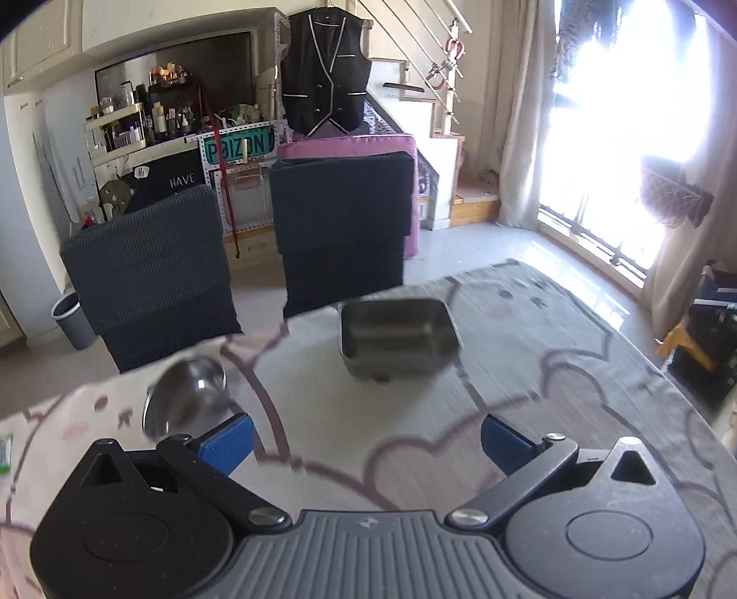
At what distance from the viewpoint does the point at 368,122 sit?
1.677 m

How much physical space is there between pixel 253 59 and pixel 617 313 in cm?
277.1

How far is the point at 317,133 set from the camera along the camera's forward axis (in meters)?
1.564

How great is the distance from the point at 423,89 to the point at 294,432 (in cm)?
206.3

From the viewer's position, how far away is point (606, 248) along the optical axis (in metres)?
2.091

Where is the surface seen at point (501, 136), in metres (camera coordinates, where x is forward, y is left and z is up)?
(2.358, -1.120, 1.666)

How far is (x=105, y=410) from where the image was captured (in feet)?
1.127

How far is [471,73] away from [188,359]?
294.1 cm

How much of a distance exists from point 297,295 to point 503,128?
2446 mm

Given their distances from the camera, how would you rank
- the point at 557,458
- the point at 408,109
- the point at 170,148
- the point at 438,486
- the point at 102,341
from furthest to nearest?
the point at 408,109 > the point at 102,341 > the point at 170,148 > the point at 438,486 > the point at 557,458

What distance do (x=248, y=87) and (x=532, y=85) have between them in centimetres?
200.9

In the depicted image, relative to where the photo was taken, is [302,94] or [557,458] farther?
[302,94]

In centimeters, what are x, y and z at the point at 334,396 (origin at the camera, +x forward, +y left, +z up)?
(38.3, 3.7, -6.7)

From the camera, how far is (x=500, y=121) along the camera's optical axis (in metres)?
2.298

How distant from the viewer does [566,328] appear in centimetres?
47.1

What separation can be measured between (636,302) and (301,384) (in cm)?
246.0

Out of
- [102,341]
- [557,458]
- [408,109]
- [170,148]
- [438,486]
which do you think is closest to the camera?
[557,458]

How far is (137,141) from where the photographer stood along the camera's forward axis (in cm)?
125.6

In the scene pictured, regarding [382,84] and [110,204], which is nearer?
[110,204]

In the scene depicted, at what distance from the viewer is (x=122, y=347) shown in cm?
72.1

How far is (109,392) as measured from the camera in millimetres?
365

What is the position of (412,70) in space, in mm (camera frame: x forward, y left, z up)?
(1539, -261, 1534)

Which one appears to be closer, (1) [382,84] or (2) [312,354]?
(2) [312,354]
